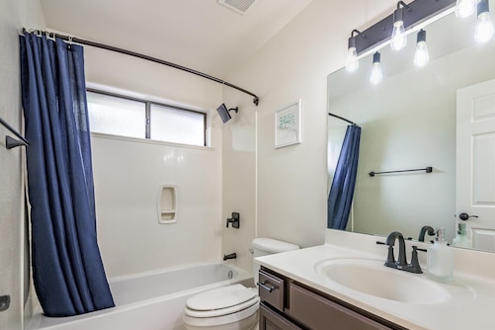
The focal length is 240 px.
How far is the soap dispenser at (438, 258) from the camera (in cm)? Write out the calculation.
Edges: (440, 228), (440, 281)
Real size ~ 20.3 cm
Size in pixels = 281 - 228 = 53 px
Distance from the camera = focal length * real size / size in pixels = 240 * 20.3 / 53 = 91.9 cm
